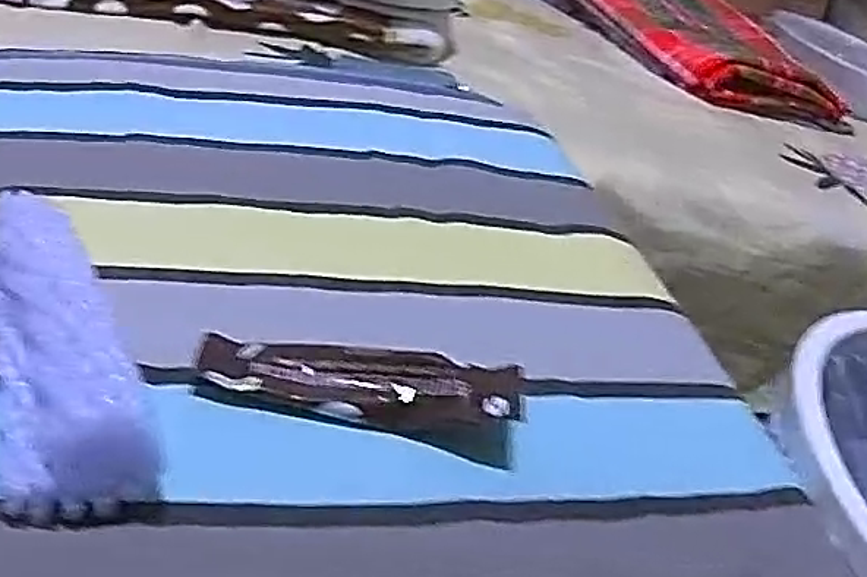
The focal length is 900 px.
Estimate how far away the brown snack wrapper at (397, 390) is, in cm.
25.0
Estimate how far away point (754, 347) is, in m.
0.681
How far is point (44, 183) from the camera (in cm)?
32.1
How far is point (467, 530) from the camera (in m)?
0.226
